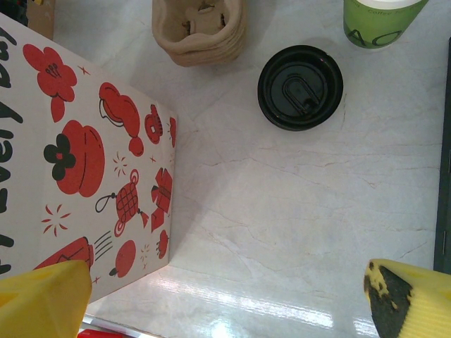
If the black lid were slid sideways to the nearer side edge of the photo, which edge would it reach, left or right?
right

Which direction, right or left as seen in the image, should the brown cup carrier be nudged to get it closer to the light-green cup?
right

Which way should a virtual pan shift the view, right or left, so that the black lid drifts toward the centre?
right

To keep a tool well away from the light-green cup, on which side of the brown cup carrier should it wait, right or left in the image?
left

